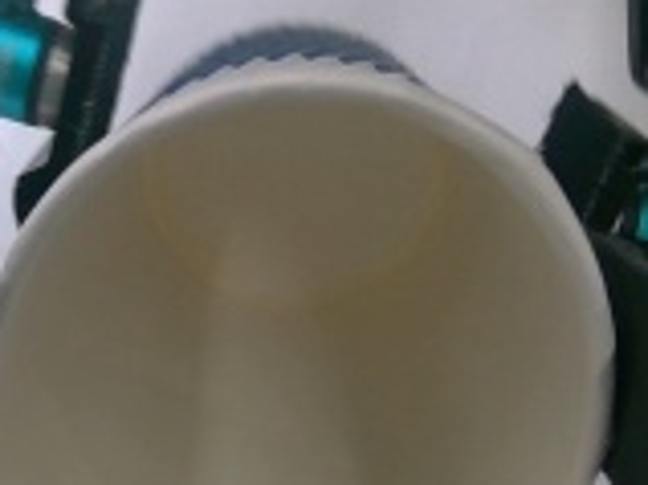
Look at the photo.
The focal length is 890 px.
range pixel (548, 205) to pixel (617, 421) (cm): 2.5
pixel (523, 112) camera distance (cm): 27.0
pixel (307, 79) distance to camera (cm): 8.4
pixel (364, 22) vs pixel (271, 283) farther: pixel (364, 22)
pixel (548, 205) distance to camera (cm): 9.0
